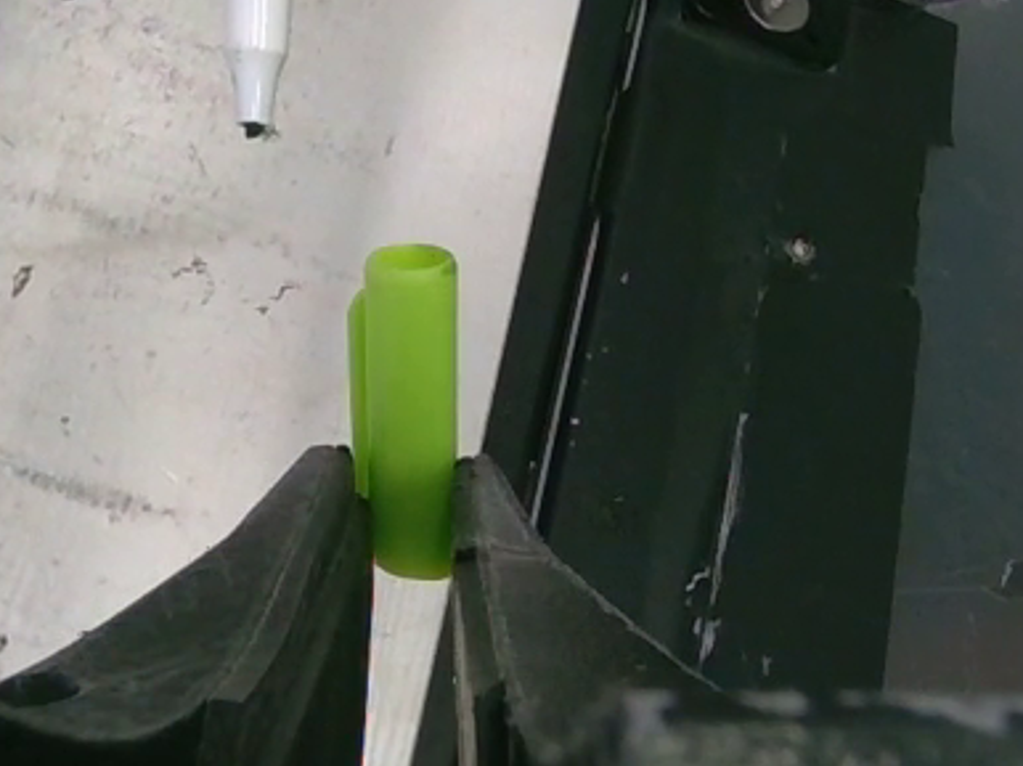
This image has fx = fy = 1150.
How long would the green marker at (406, 303) be if I held it up to a ruler? Answer in metres. A rough figure will do. Format: JSON -> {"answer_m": 0.04}
